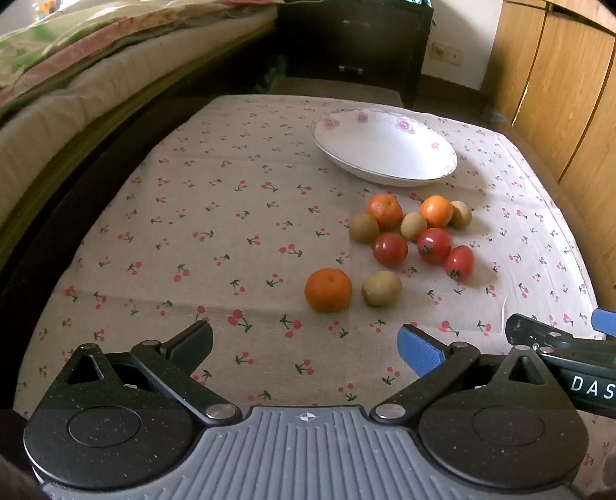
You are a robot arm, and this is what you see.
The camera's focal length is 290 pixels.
**the move from the red tomato at pixel (435, 240) to the tangerine at pixel (328, 289) in camera left/right, up/down, forward/back?
[A] left 9.7cm; down 3.7cm; back 3.3cm [B] right 9.7cm; down 3.7cm; back 3.3cm [C] right 9.7cm; up 3.7cm; back 3.3cm [D] left 9.7cm; up 3.7cm; back 3.3cm**
[A] left 9.7cm; down 3.7cm; back 3.3cm

**Is the measured width of the tangerine above 5cm?
[A] No [B] Yes**
[A] No

**For a robot that picked up the red fruit at pixel (461, 261), which way would it carry it to reach the tangerine, left or right in the frame?
[A] left [B] right**
[A] left

**The red fruit at pixel (461, 261) won't move. To reach it, does the white plate at pixel (388, 148) go up or down in the image?
[A] up [B] down**
[B] down

**If someone dragged the tangerine to the white plate at pixel (388, 148), would that drag bring the object closer to the camera or farther from it?
[A] closer [B] farther**
[B] farther

**The red fruit at pixel (461, 261) is fixed in place. Closer to the camera or farther from it: which way does the white plate at pixel (388, 148) have to go to reach it?
[A] closer [B] farther**
[A] closer

